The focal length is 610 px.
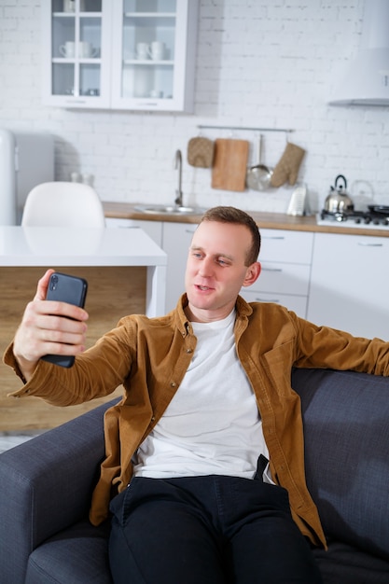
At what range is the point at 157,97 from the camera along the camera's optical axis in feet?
13.0

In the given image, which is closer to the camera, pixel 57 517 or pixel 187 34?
pixel 57 517

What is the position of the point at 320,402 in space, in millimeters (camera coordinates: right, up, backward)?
(324, -285, -1577)

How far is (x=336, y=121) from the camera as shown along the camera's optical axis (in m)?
4.12

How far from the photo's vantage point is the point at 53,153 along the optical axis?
4.41m

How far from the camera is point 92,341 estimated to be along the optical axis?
250 centimetres

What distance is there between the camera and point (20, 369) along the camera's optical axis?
1.15 m

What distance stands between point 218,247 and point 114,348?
344mm

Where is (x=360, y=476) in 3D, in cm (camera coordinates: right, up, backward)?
(39, -44, -145)

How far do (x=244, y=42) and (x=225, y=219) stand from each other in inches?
120

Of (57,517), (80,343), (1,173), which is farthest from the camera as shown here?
(1,173)

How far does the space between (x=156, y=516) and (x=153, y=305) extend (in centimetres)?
118

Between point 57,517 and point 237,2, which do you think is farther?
point 237,2

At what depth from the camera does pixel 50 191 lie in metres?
3.19

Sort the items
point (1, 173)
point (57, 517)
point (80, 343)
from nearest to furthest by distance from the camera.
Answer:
1. point (80, 343)
2. point (57, 517)
3. point (1, 173)

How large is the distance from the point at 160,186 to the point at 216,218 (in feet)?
9.90

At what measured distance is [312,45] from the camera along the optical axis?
13.3 feet

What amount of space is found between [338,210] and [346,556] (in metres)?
2.83

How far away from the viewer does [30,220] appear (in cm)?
316

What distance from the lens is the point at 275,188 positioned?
4.29 m

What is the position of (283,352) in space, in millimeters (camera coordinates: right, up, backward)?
(222, -151, -1537)

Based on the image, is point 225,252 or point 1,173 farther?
point 1,173

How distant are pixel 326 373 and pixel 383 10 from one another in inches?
115
